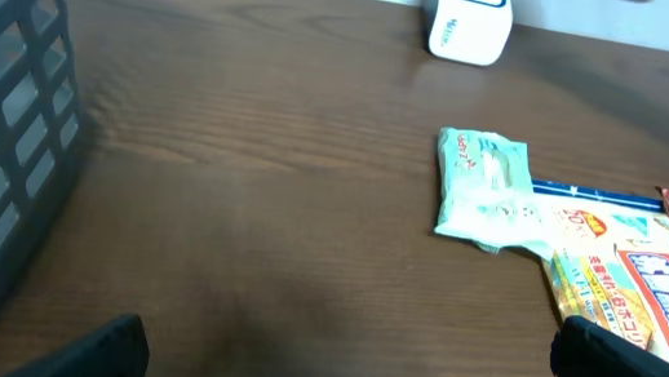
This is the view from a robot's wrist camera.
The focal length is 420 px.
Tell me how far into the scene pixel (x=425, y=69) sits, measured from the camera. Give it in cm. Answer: 46.6 centimeters
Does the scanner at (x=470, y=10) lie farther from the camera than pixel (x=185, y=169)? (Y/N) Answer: Y
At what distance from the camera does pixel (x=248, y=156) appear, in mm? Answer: 319 millimeters
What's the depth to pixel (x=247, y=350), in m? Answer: 0.222 meters
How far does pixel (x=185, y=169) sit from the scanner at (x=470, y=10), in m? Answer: 0.343 meters
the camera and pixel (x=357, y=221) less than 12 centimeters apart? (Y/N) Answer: N
